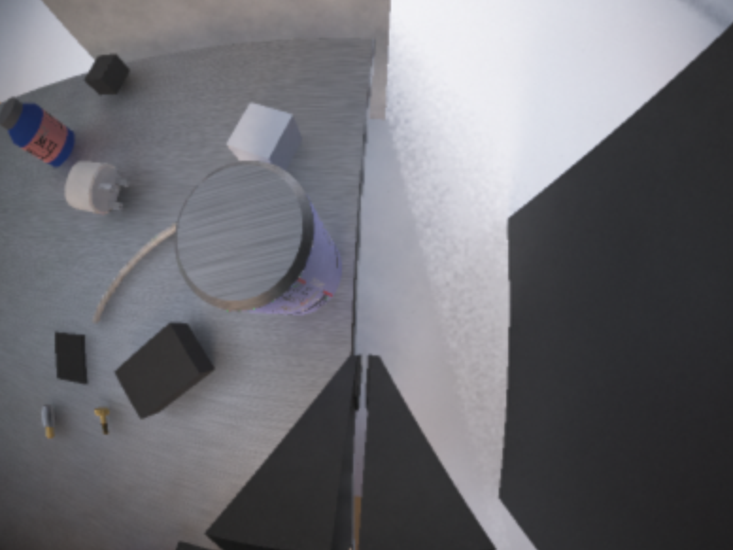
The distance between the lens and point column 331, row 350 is 25.5 centimeters.
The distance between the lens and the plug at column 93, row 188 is 23.9 centimeters.
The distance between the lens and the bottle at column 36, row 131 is 22.9 centimeters.
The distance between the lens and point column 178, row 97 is 28.6 centimeters.
